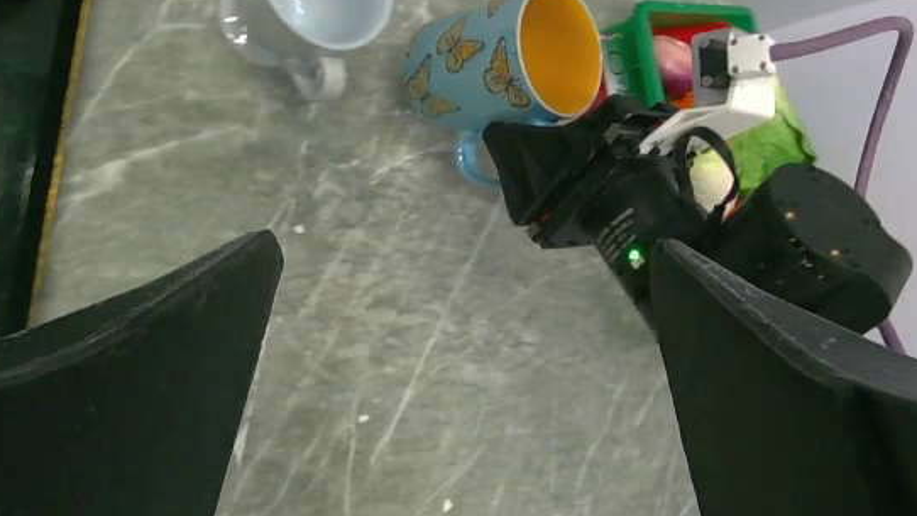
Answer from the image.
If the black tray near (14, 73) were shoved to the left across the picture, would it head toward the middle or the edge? the edge
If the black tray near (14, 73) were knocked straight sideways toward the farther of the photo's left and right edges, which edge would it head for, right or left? right
